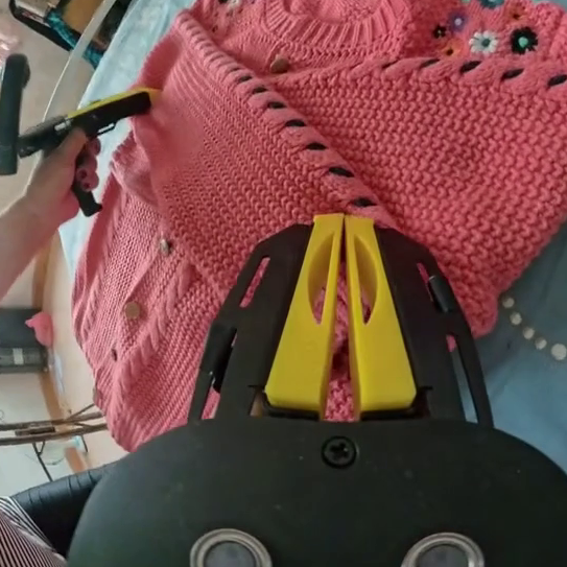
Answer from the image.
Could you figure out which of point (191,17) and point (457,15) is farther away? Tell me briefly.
When point (191,17) and point (457,15) are compared by camera distance, the farther is point (191,17).
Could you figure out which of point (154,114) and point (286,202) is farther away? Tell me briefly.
When point (154,114) and point (286,202) are compared by camera distance, the farther is point (154,114).
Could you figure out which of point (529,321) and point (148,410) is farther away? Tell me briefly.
When point (529,321) and point (148,410) are compared by camera distance, the farther is point (148,410).
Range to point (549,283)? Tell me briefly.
The camera is separated from point (549,283) by 5.1in.
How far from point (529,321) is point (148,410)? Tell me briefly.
The distance from point (148,410) to point (529,321) is 15.5in.
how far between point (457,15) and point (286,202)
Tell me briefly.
The direct distance between point (457,15) and point (286,202) works out to 8.0in.
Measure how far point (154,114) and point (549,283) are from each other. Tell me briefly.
The distance of point (154,114) from point (549,283) is about 16.8in.
